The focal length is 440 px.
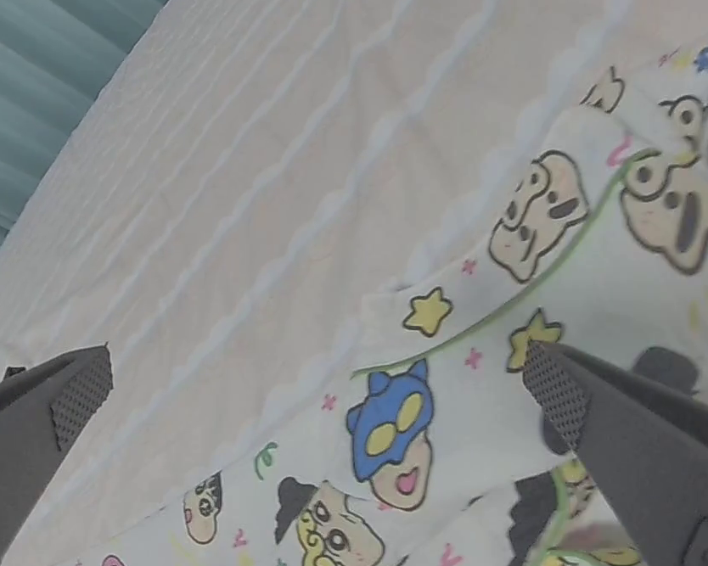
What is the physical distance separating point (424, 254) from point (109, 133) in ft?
2.495

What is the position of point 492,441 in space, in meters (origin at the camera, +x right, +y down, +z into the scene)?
(0.045, 0.054, 0.147)

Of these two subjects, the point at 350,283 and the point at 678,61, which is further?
the point at 350,283

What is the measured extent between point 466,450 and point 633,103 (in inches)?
5.45

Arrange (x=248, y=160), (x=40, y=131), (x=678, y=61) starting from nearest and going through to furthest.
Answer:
(x=678, y=61) → (x=248, y=160) → (x=40, y=131)

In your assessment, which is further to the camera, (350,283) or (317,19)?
(317,19)

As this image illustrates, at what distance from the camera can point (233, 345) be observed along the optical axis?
0.289m

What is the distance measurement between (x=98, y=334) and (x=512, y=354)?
42.2 centimetres

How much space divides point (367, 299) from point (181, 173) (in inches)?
11.66

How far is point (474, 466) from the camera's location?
149mm

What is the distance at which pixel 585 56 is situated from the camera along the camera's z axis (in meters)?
0.185

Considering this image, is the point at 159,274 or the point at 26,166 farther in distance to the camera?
the point at 26,166

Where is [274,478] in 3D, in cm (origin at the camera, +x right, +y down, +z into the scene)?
(-3.8, 10.2, 22.9)

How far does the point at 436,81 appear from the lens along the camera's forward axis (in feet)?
0.800

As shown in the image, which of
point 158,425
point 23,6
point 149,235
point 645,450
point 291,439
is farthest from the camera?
point 23,6

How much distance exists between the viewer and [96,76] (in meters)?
1.194

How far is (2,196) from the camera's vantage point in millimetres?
1296

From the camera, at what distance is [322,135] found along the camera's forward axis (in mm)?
298

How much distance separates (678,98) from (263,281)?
0.247 metres

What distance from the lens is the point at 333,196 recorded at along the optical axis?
10.73 inches

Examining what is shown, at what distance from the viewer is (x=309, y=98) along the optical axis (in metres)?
0.324

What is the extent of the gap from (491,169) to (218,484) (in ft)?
0.762

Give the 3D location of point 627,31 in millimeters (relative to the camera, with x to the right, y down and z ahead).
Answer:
(140, -111, 173)
